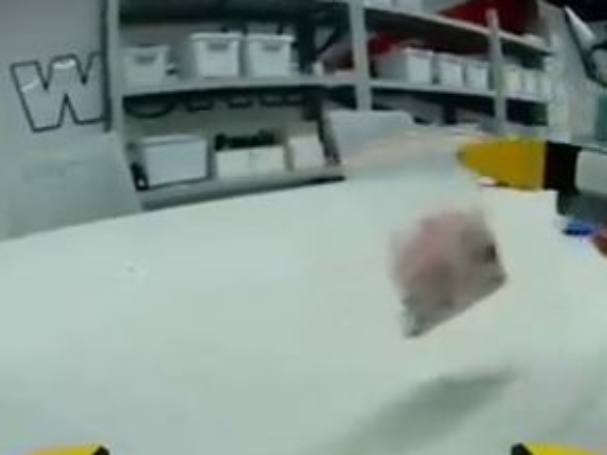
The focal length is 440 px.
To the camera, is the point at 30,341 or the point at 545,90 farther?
the point at 545,90

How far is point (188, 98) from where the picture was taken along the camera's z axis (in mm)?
2813

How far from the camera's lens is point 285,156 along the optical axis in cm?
291.2

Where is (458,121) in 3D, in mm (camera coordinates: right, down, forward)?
(1374, -961, 3694)

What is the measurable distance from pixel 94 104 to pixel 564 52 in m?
4.692

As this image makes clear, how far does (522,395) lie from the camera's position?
0.229 metres

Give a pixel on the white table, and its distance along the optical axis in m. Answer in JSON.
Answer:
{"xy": [113, 364], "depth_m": 0.308}

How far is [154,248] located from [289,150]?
2.265 m

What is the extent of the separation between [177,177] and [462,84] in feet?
7.548

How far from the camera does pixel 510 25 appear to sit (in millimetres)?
4049

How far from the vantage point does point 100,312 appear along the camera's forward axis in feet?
1.384

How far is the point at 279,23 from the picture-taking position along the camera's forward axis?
9.884 feet

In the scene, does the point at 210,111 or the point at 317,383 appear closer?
the point at 317,383

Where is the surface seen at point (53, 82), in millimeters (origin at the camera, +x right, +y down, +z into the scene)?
(-1566, -939, 2345)

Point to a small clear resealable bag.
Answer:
(447,271)

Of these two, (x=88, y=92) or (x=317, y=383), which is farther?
(x=88, y=92)

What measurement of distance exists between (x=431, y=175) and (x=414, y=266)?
0.166 ft

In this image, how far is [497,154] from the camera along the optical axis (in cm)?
22.0

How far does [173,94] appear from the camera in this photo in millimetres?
2734
